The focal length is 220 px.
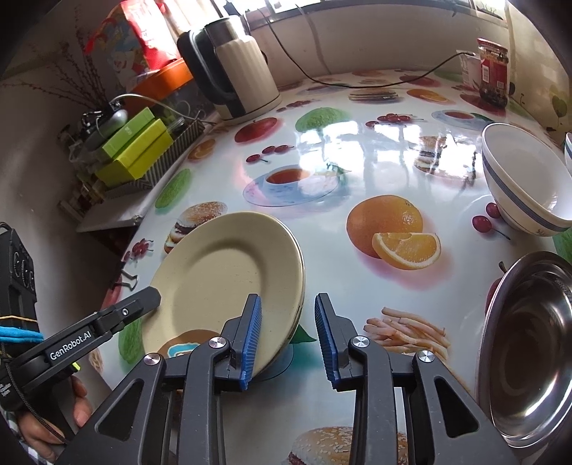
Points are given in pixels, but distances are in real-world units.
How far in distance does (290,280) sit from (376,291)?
0.204 feet

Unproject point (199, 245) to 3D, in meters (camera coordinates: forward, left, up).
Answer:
(0.186, 0.077, -0.003)

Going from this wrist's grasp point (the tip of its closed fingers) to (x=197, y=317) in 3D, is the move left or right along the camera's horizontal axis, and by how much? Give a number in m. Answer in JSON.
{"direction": "left", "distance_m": 0.068}

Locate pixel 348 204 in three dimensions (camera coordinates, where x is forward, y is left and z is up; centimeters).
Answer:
(19.1, -5.7, 3.5)

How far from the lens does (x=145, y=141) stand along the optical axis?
385 mm

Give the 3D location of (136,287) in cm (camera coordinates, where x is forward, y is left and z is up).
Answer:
(23.7, 19.7, -5.9)

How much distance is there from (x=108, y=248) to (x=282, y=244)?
109.3 centimetres

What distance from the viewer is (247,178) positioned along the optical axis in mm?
269

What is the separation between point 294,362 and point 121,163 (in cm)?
48.5

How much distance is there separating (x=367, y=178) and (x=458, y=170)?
10.4 centimetres

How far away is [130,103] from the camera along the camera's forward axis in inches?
15.31

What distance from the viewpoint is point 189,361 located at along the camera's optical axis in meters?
0.06

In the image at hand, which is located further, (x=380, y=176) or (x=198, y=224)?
(x=198, y=224)

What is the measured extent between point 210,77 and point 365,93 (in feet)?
0.92

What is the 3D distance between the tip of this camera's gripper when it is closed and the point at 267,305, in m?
0.01

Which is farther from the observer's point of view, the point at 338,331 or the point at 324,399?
the point at 324,399

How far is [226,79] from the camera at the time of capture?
1.054ft

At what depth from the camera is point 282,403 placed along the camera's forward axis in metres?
0.12

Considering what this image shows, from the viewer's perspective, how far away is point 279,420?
110 mm

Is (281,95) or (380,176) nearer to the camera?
(380,176)

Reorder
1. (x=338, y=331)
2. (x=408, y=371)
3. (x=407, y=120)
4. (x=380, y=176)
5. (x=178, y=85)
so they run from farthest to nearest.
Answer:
(x=178, y=85) → (x=407, y=120) → (x=380, y=176) → (x=338, y=331) → (x=408, y=371)

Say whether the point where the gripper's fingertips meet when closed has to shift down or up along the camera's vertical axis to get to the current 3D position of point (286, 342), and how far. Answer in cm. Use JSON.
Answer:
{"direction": "down", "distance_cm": 1.9}

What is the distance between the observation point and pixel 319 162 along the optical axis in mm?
239

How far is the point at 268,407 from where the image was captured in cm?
11.8

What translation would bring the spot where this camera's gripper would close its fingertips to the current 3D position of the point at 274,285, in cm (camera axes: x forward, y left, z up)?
(0.6, 0.8, 1.0)

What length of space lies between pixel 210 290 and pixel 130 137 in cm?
45.9

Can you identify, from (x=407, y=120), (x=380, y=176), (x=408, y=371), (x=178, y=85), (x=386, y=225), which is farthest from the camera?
(x=178, y=85)
